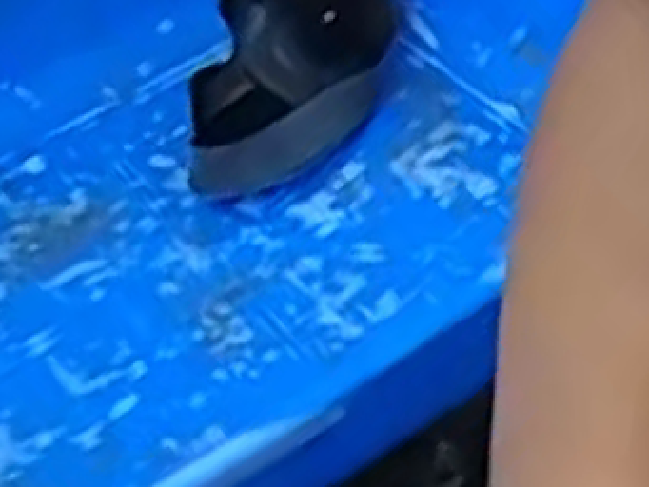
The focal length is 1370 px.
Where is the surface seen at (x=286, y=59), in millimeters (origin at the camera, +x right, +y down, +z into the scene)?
(-21, -102, 758)

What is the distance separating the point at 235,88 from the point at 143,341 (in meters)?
0.153

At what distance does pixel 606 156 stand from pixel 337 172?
1.289 ft

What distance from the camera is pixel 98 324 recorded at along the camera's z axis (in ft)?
2.309

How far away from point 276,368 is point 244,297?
0.167ft

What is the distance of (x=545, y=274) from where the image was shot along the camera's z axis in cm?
35.0

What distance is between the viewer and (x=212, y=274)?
2.351 feet

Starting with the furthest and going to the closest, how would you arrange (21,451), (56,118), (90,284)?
(56,118) → (90,284) → (21,451)

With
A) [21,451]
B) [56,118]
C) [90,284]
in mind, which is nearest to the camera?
[21,451]

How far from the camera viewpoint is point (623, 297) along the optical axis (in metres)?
0.327

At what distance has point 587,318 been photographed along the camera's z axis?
32.8 centimetres

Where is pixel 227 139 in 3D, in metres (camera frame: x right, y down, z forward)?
(-0.052, -0.055, 0.732)

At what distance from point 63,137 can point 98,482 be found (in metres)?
0.248

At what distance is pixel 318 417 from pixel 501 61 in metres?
0.396

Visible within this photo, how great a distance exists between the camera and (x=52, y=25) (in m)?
0.811

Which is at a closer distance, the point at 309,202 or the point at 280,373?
the point at 280,373

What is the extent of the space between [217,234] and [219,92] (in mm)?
82

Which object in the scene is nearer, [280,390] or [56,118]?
[280,390]

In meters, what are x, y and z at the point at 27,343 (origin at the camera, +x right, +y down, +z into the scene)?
(-0.149, 0.050, 0.699)

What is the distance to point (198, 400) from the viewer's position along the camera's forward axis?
25.91 inches

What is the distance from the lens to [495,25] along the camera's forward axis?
2.598 feet

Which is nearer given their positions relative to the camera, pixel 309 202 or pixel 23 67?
pixel 309 202

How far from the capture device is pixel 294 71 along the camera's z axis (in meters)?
0.762
